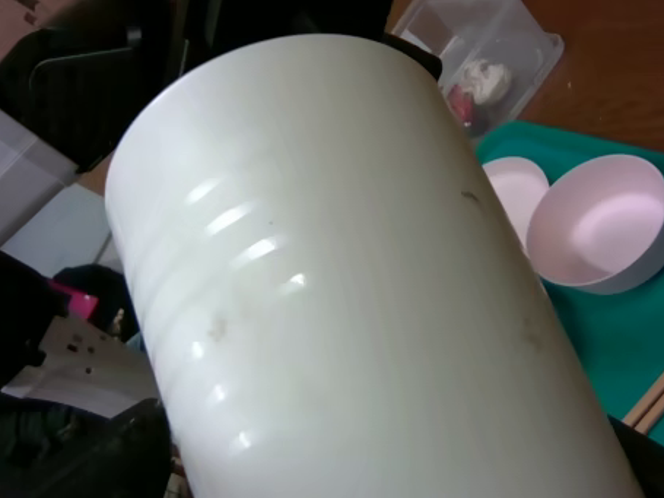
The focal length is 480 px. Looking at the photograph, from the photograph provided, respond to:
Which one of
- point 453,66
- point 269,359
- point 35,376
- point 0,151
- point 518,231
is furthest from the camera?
point 453,66

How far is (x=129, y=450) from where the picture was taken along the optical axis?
80mm

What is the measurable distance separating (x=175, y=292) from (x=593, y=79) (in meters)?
0.58

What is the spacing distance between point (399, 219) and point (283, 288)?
1.7cm

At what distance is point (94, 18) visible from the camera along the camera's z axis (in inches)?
8.39

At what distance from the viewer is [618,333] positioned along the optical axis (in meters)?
0.35

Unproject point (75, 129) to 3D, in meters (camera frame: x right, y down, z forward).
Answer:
(-0.123, -0.057, 0.235)

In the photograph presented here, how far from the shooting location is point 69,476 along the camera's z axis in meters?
0.07

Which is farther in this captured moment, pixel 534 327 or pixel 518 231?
pixel 518 231

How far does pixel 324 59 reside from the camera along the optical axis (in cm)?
7.3

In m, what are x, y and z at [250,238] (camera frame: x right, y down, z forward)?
(-0.010, -0.001, 0.062)

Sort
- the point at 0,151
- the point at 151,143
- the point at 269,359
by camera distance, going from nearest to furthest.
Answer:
the point at 269,359 → the point at 151,143 → the point at 0,151

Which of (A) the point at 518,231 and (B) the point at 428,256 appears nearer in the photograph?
(B) the point at 428,256

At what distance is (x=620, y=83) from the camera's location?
472 mm

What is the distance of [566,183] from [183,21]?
366 mm

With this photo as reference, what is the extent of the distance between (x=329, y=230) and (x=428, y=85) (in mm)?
37

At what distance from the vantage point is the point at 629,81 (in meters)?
0.46

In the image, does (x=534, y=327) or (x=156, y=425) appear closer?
(x=534, y=327)

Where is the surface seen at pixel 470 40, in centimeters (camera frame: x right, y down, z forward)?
(23.4, -35.1, 78.2)

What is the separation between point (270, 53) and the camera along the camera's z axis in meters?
0.07

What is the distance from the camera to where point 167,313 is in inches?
2.75

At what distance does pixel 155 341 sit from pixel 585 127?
20.72 inches
